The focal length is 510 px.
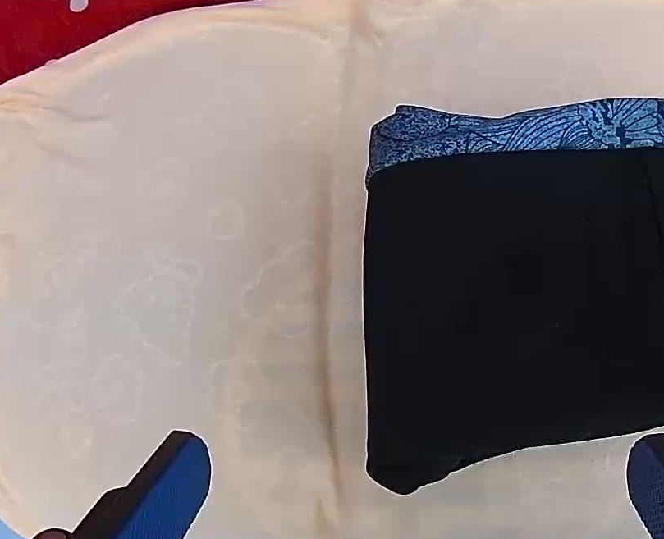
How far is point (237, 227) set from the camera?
0.390m

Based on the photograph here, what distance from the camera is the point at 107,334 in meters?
0.384

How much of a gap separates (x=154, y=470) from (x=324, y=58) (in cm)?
40.9

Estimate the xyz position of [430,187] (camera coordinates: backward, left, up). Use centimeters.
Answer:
(-27.2, -5.3, 4.5)

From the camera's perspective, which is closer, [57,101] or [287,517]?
[287,517]

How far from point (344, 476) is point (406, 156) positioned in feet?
0.710

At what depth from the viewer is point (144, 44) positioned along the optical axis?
18.70 inches

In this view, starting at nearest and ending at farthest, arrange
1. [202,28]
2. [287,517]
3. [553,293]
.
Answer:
1. [553,293]
2. [287,517]
3. [202,28]

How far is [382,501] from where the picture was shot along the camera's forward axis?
0.320 m

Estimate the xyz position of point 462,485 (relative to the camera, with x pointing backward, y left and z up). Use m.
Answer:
(-0.300, -0.081, -0.140)

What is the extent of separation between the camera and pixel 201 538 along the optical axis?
340 millimetres

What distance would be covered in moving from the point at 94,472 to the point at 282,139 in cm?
31.4

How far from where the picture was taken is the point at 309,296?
0.369 meters

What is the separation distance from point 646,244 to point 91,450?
0.422m

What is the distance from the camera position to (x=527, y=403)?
0.765 feet

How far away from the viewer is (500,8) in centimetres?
39.0

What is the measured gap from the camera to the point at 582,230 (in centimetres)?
24.6

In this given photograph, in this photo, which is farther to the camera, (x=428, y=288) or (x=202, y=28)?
(x=202, y=28)

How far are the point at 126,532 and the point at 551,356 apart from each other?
215mm

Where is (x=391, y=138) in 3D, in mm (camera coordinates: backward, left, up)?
(-291, -34, 77)

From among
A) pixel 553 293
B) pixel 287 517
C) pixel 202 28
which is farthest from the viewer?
pixel 202 28

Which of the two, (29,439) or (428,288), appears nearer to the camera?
(428,288)

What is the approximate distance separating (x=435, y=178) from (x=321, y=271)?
13.1 centimetres
